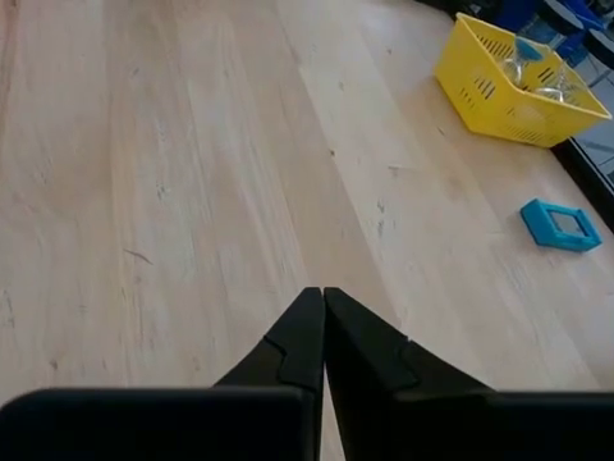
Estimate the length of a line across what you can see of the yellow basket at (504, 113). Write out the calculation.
Physical span: about 16.1 cm
Opposite edges: (439, 61), (597, 122)
Span in the image = sqrt((597 - 439)^2 + (122 - 61)^2) = 169 px
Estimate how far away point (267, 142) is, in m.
0.264
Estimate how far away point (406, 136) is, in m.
0.338
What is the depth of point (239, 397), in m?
0.035
